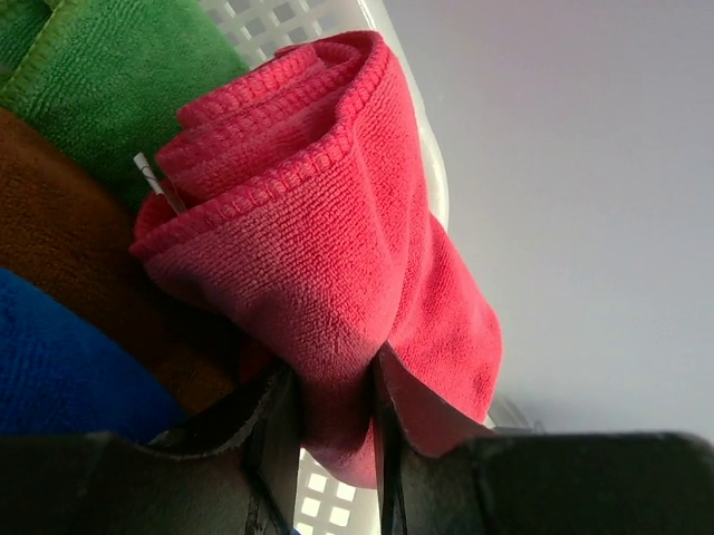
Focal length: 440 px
* **the white lattice basket at <291, 22> range from camera:** 16.8 centimetres
* **distance from camera to point <557, 93>:** 21.6 centimetres
* **the rolled hot pink towel at <324, 224> depth estimate:** 9.7 centimetres
* **deeper object, point <667, 18> vs point <697, 125>:** point <697, 125>
* **point <170, 213> distance from lens:** 11.1 centimetres
* **distance the white lattice basket at <291, 22> to the rolled hot pink towel at <324, 224>:** 11.3 centimetres
* **camera proximity point <575, 176> vs point <109, 162>:** point <109, 162>
* **point <579, 398> depth:** 60.1 centimetres
